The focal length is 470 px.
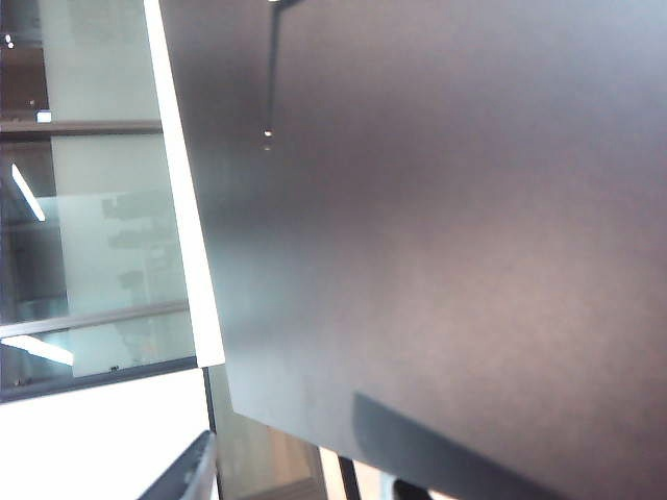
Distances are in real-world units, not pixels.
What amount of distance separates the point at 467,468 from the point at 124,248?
7.102ft

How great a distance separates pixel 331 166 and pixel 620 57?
0.220ft

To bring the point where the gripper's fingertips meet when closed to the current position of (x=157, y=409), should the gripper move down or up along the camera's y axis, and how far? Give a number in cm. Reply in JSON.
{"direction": "down", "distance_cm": 40.1}

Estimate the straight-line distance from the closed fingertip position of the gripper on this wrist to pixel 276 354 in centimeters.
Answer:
7.1

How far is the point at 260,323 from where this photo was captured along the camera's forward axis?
7.02 inches

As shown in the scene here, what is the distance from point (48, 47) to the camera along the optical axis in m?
2.067

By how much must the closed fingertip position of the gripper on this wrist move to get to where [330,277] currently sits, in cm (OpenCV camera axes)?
(0.7, -3.0, 1.7)

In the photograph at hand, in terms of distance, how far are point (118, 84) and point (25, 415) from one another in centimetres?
147.0

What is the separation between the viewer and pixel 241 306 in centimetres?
20.3

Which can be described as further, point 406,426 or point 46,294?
point 46,294

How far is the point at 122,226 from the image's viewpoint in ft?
6.681

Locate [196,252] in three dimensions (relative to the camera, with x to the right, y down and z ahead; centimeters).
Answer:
(-18.3, 0.5, 60.7)

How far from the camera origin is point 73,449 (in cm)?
124.0

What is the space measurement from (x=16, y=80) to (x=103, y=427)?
5.199 feet

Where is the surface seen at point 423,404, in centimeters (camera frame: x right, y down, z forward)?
(1.4, 2.6, 8.0)

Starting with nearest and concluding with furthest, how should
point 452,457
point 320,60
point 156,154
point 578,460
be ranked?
point 578,460 < point 452,457 < point 320,60 < point 156,154

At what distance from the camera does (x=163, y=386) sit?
130.8 cm

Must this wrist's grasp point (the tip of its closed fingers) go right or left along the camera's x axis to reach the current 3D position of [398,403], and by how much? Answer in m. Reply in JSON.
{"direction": "right", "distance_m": 0.020}

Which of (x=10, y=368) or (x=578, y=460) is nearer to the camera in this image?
(x=578, y=460)

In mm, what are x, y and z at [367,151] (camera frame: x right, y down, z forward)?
(5, -18, 87)

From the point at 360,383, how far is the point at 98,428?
4.600 feet

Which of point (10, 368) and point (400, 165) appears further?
point (10, 368)

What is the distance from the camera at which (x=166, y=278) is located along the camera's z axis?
2.054 metres

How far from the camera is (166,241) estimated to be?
2.080 meters

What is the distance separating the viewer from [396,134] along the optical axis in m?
0.077

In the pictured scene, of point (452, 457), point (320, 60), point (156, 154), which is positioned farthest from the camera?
point (156, 154)

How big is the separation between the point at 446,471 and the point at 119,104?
2.367 metres
